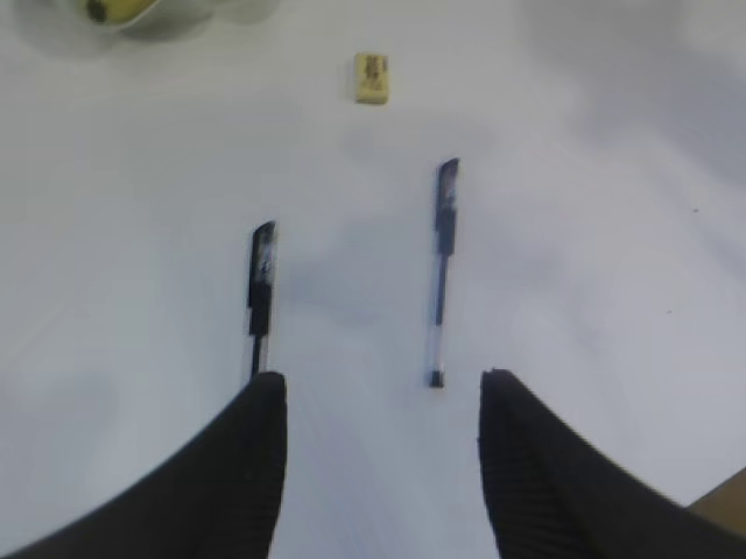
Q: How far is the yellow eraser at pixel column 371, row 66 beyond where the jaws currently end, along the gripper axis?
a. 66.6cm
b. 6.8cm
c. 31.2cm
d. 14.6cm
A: c
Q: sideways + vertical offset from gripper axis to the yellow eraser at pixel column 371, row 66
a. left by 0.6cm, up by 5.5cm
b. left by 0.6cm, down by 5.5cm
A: a
